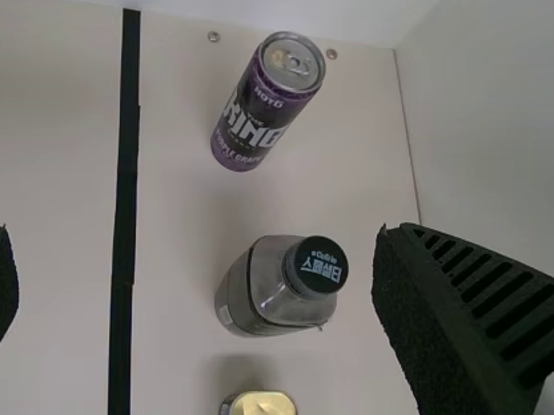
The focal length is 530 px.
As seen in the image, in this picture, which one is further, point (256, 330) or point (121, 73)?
point (121, 73)

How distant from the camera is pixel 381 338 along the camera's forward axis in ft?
1.698

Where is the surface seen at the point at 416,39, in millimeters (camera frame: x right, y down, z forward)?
(158, -193, 611)

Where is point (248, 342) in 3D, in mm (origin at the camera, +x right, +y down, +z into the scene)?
(-26, 121, 470)

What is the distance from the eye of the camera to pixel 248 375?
0.461 m

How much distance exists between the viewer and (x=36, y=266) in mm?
427

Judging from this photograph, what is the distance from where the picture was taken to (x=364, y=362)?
50.3 centimetres

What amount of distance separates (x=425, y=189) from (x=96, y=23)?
388mm

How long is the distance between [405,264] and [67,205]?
414 millimetres

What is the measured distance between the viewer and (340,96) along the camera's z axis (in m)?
0.598

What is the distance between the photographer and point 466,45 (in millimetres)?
534

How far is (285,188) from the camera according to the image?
0.536 m

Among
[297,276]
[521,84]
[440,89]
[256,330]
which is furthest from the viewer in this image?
[440,89]

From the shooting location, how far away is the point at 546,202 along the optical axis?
43.7 cm

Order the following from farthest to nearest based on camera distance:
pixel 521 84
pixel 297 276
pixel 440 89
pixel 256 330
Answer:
1. pixel 440 89
2. pixel 521 84
3. pixel 256 330
4. pixel 297 276

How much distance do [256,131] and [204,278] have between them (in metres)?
0.142

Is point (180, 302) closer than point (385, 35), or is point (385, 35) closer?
point (180, 302)

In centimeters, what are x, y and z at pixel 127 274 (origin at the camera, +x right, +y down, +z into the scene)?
(-13.2, 5.9, 45.2)

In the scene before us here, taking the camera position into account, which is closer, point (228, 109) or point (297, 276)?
point (297, 276)

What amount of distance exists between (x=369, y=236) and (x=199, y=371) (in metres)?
0.223

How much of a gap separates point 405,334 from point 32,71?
1.602 feet

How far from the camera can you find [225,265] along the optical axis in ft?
1.597

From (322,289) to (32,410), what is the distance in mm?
251
